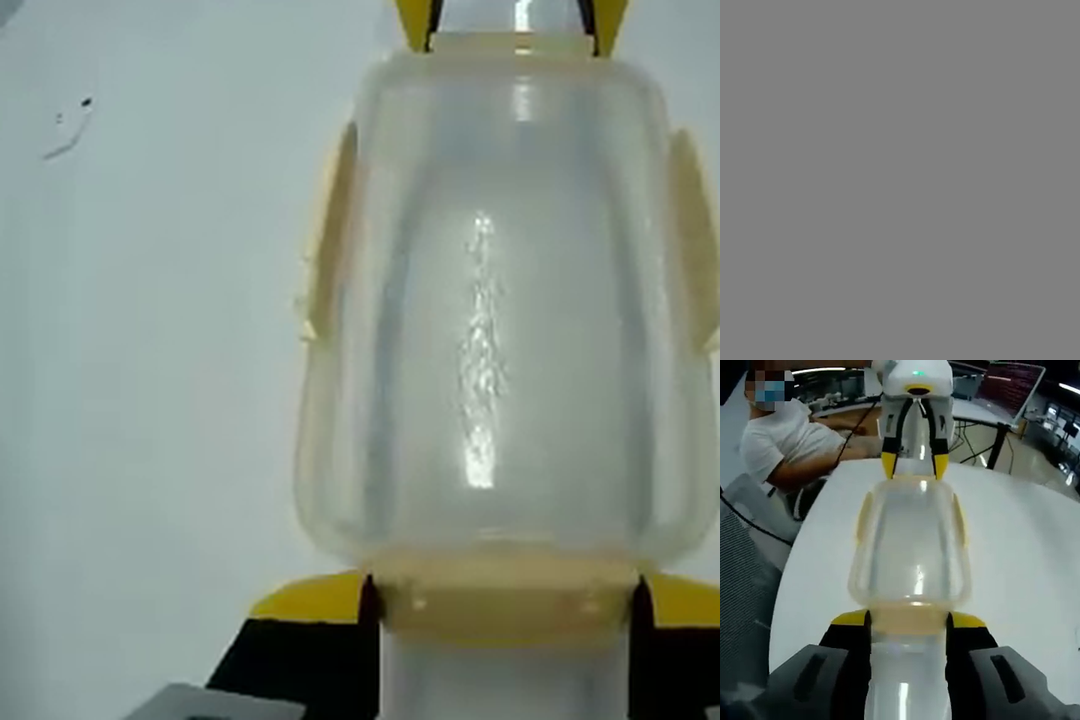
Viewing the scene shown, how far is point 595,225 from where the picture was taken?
18.7 centimetres

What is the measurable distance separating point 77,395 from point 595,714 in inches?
11.48

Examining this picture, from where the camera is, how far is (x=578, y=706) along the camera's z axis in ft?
0.501

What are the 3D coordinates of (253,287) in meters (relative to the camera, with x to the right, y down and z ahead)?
(-0.054, -0.035, 0.254)

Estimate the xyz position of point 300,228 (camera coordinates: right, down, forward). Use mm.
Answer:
(-33, -66, 260)

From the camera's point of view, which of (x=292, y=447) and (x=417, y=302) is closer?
(x=417, y=302)

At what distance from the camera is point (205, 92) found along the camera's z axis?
333 millimetres

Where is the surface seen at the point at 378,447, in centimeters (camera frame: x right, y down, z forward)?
(0.6, 3.1, 18.3)

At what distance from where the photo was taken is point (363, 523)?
0.177 metres

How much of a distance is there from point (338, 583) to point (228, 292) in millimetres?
183

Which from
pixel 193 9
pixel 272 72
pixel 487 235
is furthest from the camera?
pixel 193 9

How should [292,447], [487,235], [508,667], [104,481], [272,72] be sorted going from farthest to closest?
[272,72] > [104,481] > [292,447] > [487,235] > [508,667]

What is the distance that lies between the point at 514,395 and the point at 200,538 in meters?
0.150

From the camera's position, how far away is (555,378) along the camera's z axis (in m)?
0.175

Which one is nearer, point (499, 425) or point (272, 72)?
point (499, 425)

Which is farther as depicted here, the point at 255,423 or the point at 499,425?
the point at 255,423

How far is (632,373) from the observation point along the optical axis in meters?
0.167

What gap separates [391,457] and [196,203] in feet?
0.646

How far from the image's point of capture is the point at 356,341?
19.9cm

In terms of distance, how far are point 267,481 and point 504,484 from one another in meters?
0.101

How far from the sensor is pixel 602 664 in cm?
15.5

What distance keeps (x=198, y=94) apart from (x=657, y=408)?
35.5 cm

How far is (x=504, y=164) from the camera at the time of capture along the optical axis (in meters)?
0.203
